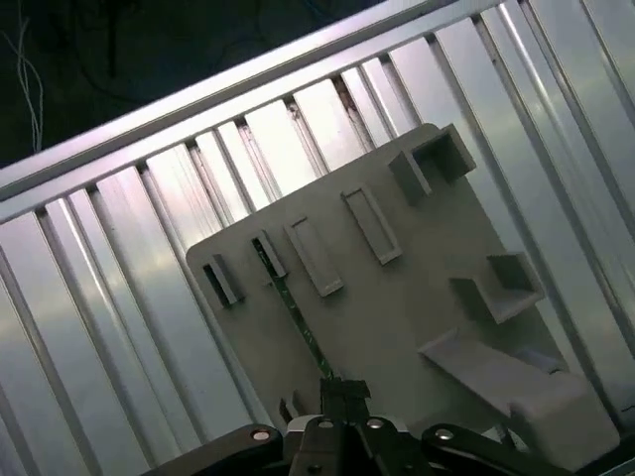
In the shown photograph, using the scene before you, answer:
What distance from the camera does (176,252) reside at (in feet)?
0.945

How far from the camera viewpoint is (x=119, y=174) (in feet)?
0.944

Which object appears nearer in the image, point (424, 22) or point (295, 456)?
point (295, 456)

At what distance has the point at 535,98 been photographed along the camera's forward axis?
11.73 inches

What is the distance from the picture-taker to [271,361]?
27.7 cm

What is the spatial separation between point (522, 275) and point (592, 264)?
8.8 cm

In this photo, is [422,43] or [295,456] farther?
[422,43]

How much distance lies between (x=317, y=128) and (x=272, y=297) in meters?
0.128

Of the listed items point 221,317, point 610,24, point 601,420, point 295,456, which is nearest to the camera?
point 295,456

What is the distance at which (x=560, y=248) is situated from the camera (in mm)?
293

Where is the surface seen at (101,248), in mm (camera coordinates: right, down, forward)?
(-156, 3, 285)

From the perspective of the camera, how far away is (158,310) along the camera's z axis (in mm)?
284

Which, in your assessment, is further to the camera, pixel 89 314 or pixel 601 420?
pixel 89 314

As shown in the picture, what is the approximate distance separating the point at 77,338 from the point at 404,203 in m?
0.255

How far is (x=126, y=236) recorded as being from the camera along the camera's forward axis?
286mm

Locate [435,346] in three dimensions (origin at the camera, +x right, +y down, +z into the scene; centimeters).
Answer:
(8.4, 7.2, 27.6)

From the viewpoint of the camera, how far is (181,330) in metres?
0.284

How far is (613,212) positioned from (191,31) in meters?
1.184

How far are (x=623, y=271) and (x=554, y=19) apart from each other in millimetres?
201

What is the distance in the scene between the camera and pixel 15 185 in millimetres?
283

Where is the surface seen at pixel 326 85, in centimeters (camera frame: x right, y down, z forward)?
(0.8, -11.9, 29.4)

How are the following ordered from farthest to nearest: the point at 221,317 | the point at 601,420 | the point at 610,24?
the point at 610,24
the point at 221,317
the point at 601,420

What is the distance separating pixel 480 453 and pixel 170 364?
23.5 centimetres
